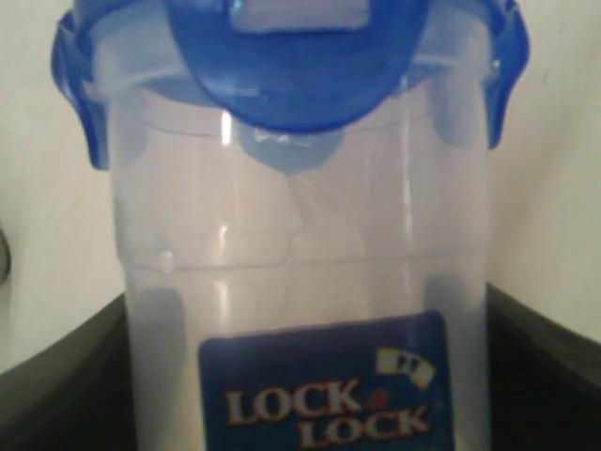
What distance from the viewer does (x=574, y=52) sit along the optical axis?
167mm

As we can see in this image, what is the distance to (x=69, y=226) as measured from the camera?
0.845 ft

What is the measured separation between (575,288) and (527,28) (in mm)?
103

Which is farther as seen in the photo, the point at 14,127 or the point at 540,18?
the point at 14,127

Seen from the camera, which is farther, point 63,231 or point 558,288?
point 63,231

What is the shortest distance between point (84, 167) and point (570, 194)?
0.227 m

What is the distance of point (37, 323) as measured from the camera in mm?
286

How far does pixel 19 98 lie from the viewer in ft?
0.805

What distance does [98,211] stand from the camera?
0.249 m

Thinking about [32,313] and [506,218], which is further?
[32,313]

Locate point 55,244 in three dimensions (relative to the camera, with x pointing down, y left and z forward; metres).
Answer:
(0.023, 0.137, 0.264)

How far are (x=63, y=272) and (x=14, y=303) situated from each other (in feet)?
0.163

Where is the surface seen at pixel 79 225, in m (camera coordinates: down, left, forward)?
(0.012, 0.120, 0.255)

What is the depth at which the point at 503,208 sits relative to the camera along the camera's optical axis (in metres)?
0.188

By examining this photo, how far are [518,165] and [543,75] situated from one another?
0.113ft

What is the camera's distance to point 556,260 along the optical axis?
0.611ft

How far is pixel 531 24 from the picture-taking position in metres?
0.170
